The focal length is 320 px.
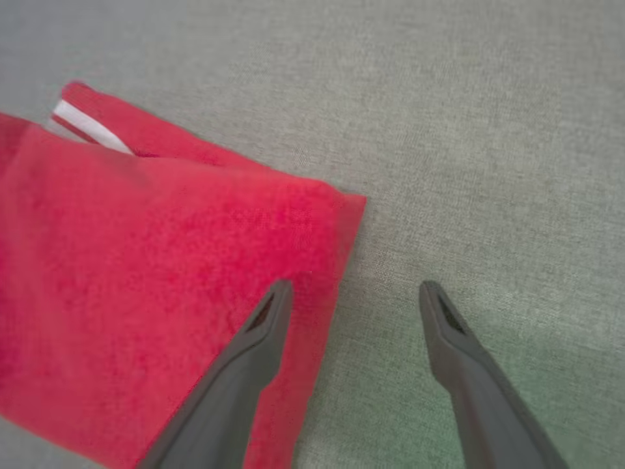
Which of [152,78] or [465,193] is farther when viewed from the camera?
[152,78]

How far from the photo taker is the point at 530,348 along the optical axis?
117mm

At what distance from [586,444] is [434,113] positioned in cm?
15.6

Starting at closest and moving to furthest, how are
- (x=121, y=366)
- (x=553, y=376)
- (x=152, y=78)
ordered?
(x=553, y=376) < (x=121, y=366) < (x=152, y=78)

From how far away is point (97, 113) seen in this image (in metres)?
0.198

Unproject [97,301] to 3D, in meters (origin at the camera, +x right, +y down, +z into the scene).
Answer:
(-0.096, 0.030, 0.154)

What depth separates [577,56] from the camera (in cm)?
15.0

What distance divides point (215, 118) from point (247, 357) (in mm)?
156

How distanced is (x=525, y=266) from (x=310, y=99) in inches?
5.46

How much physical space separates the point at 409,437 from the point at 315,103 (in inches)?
6.58

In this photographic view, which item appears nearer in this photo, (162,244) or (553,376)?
(553,376)

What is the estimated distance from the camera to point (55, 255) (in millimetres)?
160

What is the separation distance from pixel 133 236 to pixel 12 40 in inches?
11.42

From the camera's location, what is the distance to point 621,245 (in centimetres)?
11.7

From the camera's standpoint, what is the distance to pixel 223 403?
0.219ft

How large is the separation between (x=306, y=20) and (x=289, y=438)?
232 millimetres

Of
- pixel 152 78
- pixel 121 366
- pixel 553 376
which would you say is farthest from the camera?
pixel 152 78

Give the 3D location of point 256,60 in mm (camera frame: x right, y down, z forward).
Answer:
(-34, -108, 202)

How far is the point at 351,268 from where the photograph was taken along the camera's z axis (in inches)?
5.71

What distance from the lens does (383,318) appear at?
136mm

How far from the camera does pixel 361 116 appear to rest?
168 millimetres

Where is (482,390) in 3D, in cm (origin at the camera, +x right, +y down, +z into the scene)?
(3.5, 3.3, 6.3)
